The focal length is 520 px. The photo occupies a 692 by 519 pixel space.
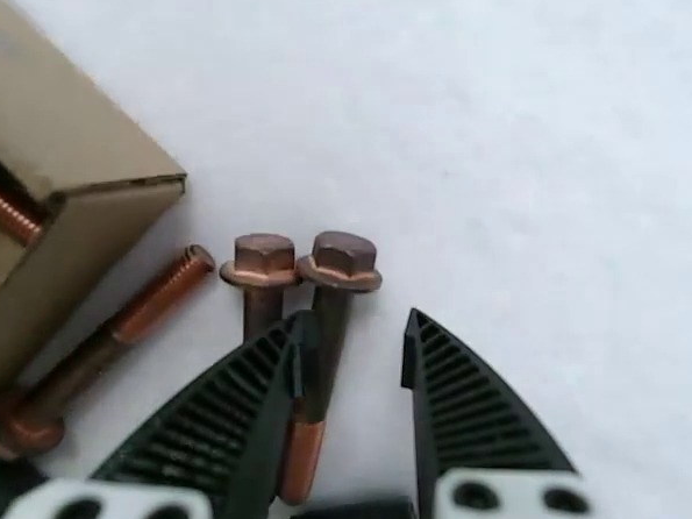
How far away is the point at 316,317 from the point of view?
0.129 meters

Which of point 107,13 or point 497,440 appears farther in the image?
point 107,13

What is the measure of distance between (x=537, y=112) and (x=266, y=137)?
0.071 meters

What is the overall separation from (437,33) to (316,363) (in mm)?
89

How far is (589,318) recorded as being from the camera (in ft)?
0.465

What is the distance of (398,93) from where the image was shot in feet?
0.450

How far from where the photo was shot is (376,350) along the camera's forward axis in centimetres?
14.9

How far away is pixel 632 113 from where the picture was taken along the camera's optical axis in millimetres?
133

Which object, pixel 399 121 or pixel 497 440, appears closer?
pixel 497 440

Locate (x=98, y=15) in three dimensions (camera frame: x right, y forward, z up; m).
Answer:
(-0.067, 0.142, 0.066)

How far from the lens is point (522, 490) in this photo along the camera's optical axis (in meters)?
0.073

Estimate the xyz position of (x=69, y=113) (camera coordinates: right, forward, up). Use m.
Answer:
(-0.059, 0.112, 0.031)

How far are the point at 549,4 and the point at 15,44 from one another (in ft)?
0.416

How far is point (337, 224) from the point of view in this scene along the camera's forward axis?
0.144 meters

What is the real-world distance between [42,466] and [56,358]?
0.037 m

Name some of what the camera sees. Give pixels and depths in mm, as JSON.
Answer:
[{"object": "cardboard box", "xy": [70, 189], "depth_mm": 89}]

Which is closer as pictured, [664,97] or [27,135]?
[27,135]

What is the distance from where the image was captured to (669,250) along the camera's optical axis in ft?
0.450
